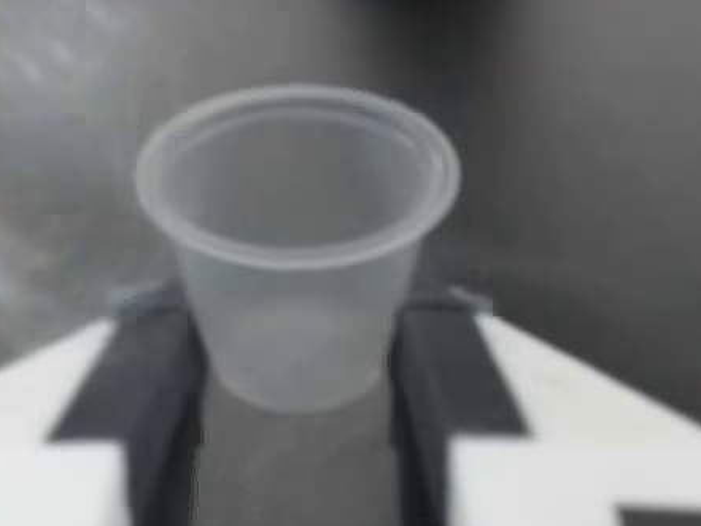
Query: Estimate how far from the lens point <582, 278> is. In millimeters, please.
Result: approx. 298mm
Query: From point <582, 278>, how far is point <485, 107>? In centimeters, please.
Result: approx. 9.4cm
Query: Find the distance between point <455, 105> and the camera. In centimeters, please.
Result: approx. 37.0cm
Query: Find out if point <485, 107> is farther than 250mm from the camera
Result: yes
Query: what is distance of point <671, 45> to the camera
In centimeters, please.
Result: approx. 38.2cm
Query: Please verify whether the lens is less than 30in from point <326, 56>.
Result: yes
